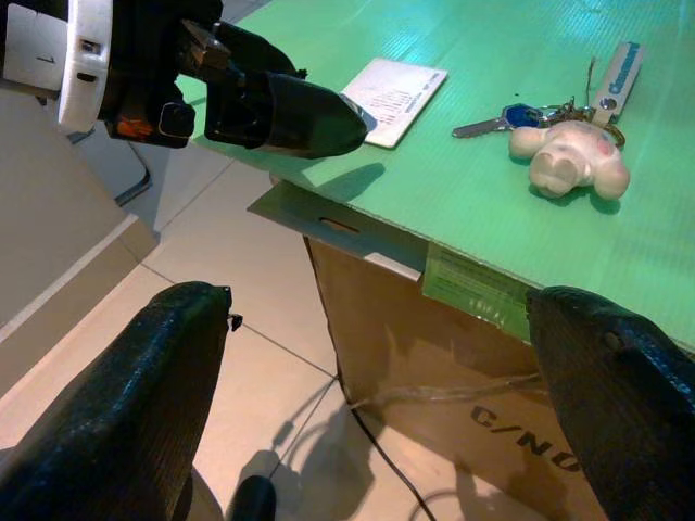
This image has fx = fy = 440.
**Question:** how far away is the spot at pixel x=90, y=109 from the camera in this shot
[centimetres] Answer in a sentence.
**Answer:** The camera is separated from the spot at pixel x=90, y=109 by 13.8 cm.

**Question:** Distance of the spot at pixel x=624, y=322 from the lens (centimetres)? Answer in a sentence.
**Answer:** From the viewpoint of this photo, the spot at pixel x=624, y=322 is 7.3 cm away.

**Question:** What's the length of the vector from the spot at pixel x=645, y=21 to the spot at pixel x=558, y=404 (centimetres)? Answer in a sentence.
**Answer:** The spot at pixel x=645, y=21 and the spot at pixel x=558, y=404 are 28.8 cm apart.

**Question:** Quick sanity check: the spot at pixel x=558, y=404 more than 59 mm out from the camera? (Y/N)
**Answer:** Y

